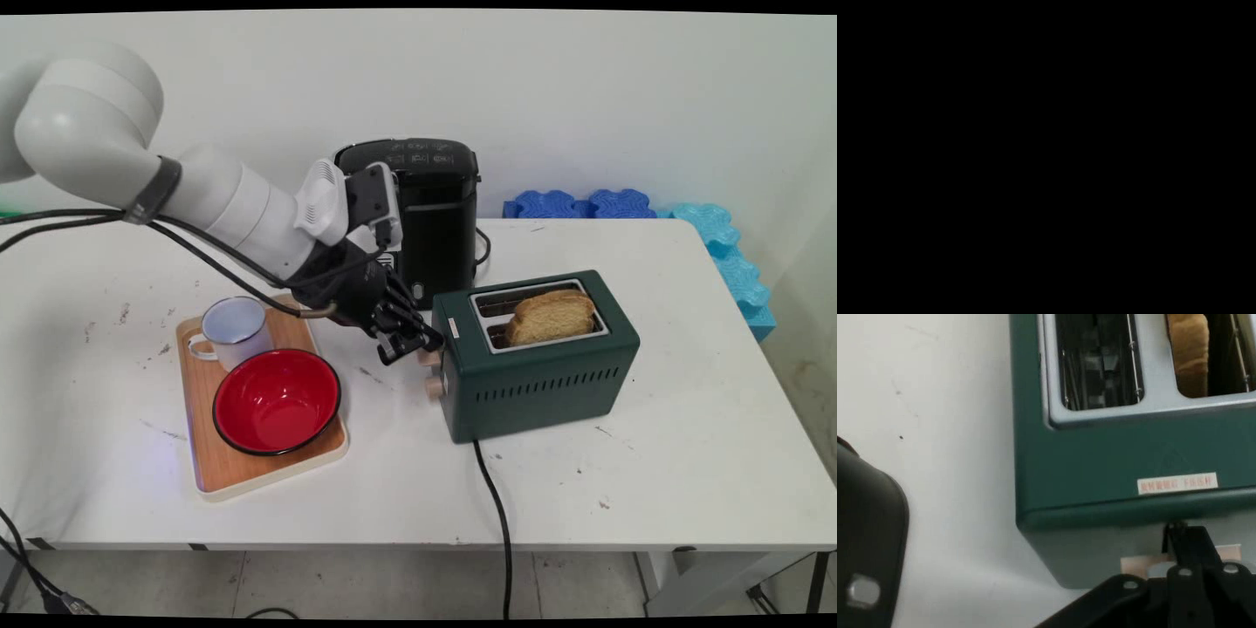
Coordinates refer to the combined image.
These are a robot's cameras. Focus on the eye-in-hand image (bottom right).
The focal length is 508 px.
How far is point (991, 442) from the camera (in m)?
0.379
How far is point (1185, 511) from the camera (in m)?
0.193
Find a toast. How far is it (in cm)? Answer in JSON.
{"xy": [1187, 344], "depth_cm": 20.7}
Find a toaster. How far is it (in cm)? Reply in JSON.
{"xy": [1174, 445], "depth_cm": 19.6}
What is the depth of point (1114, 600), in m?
0.135
